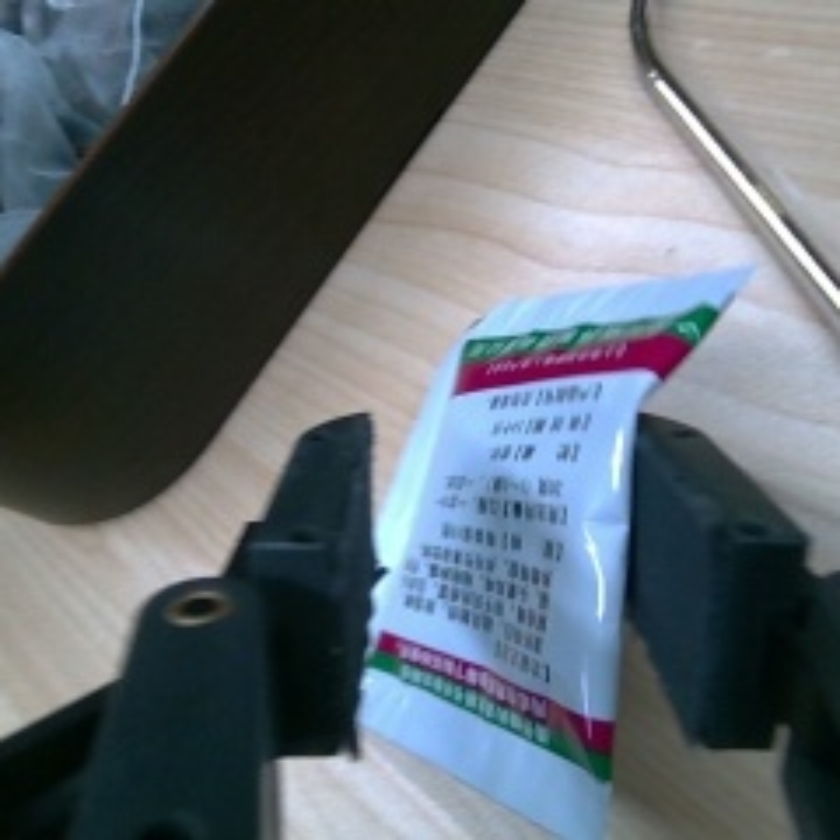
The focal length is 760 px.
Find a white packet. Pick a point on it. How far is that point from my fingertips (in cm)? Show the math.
Where the fingertips would meet: pixel (492, 464), depth ~ 11.2 cm
White packet: pixel (502, 523), depth ~ 11.8 cm
Ahead = object depth - fingertip depth = 11.8 - 11.2 = 0.6 cm
Right of the fingertips ~ 0.2 cm
Down from the fingertips ~ 0.9 cm
Total distance = sqrt(ahead**2 + right**2 + down**2) = sqrt(0.6**2 + 0.2**2 + 0.9**2) = 1.1 cm
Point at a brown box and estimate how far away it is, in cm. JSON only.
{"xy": [71, 397], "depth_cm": 14.6}
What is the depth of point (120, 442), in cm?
16.0
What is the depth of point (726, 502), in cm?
7.4
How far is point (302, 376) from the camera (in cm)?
17.5
